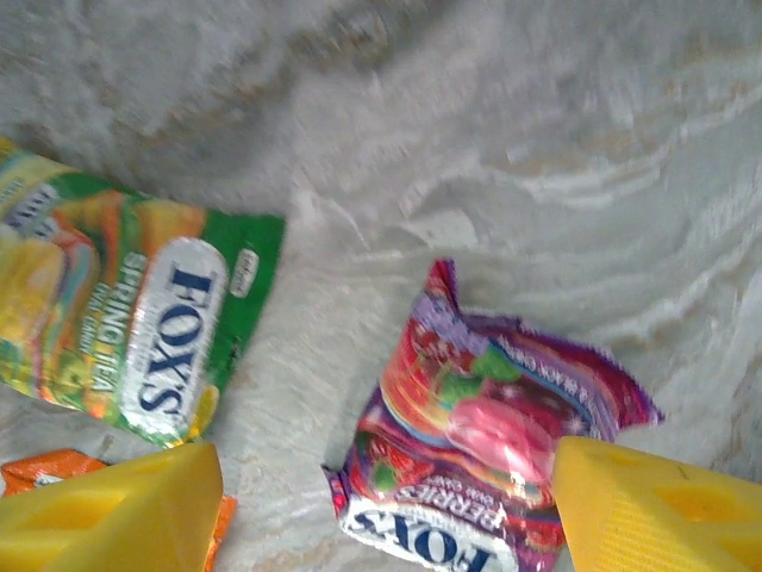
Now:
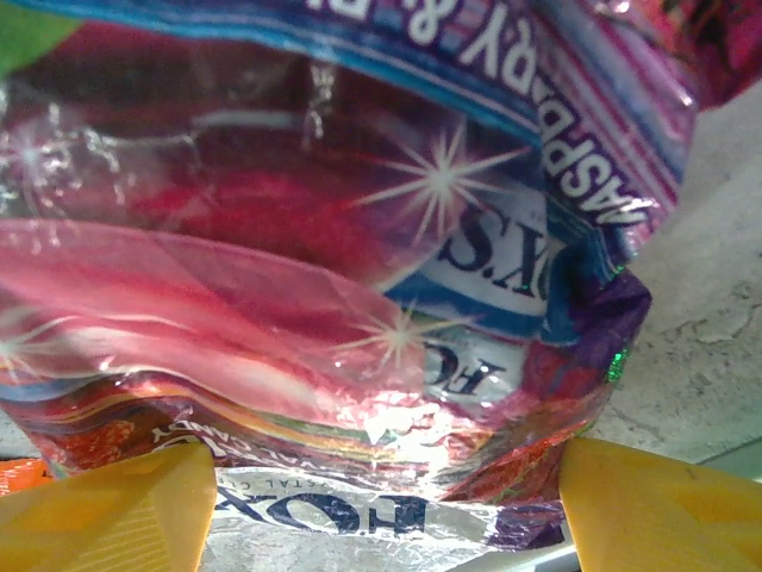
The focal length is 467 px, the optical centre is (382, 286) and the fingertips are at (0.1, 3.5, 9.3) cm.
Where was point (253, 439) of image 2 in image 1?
[475, 485]
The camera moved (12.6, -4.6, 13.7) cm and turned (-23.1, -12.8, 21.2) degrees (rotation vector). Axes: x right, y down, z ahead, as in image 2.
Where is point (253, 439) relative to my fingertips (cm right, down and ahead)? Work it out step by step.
In image 1: (475, 485)
Lens distortion: small
Without the rotation = (475, 485) rotated by (23.1, 12.8, -21.2) degrees = (613, 231)
Shift in x = 613 - 253 = 360 px
Pixels from centre = 613 - 382 = 231 px
Depth = (focal length · move right - pixels from centre · move ahead) / shift = (467 · 12.6 - 231 · 13.7) / 360 = (5884.2 - 3164.7) / 360 = 2719.5 / 360 = 7.6 cm
Right of the camera = (x - centre x) · depth / focal length = (253 - 382) · 7.6 / 467 = -2.1 cm
Down from the camera = (y - centre y) · depth / focal length = (439 - 286) · 7.6 / 467 = 2.5 cm
From the fingertips = (right, down, depth) - fingertips = (-2.1, 2.5, 7.6) - (0.1, 3.5, 9.3) = (-2.2, -1.0, -1.7) cm
If I closed now, would that point be between the fingertips? maybe
